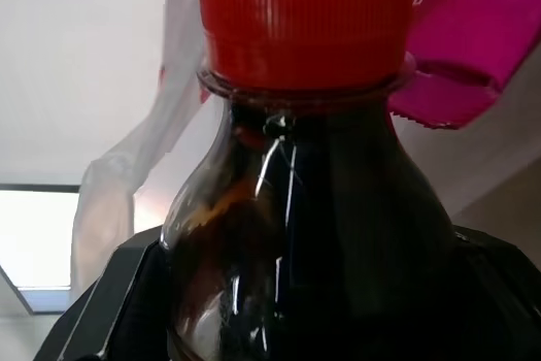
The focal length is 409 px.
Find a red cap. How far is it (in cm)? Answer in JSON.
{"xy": [305, 11], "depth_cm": 5.4}
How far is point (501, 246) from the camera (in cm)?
7.2
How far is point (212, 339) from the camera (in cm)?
6.8
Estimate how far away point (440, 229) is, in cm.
7.1
